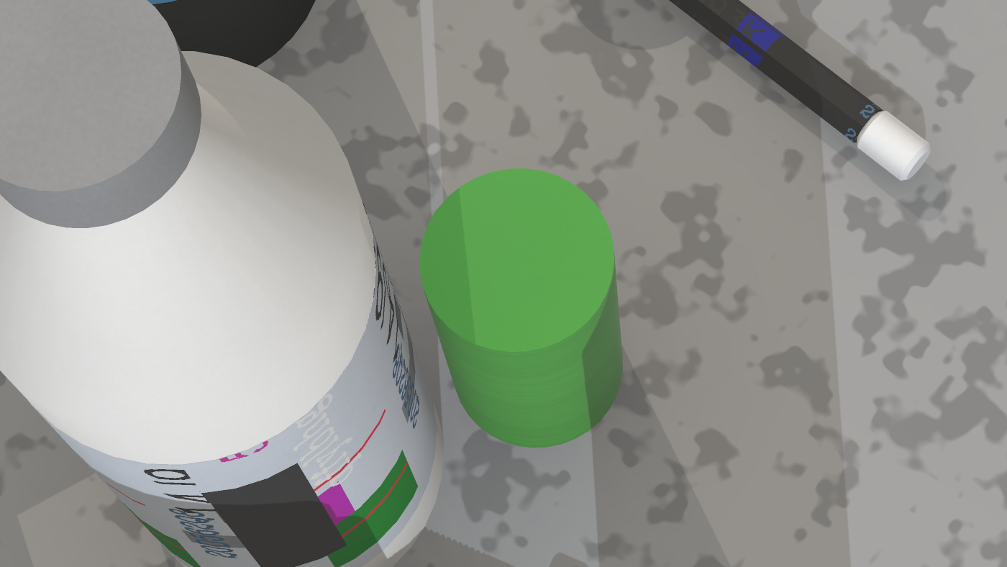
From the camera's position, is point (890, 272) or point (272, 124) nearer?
point (272, 124)

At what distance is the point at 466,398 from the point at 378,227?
0.049 m

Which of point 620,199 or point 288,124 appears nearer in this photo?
point 288,124

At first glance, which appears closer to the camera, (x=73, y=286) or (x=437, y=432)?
(x=73, y=286)

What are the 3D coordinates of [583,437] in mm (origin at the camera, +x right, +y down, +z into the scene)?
(16, 31, 461)

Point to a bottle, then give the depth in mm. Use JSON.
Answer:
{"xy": [203, 297], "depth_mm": 319}

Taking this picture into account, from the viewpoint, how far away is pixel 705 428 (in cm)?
45.9

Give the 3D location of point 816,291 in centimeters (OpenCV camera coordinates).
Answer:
(6.3, 0.2, 46.7)

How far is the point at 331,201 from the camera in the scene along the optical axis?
13.25 inches

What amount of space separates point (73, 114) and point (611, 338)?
15.9 cm

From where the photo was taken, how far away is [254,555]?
0.409 metres

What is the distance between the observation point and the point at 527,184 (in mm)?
412

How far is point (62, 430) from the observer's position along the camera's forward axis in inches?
13.91

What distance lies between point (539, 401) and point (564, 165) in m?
0.069

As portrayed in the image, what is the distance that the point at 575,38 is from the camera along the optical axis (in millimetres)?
490

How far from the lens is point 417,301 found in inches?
18.61

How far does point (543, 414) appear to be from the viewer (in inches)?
17.26
